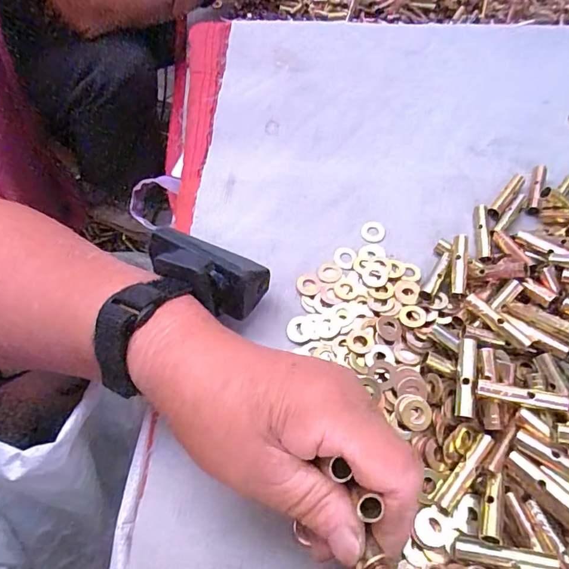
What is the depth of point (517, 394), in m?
0.230
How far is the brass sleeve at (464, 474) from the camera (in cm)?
23.0
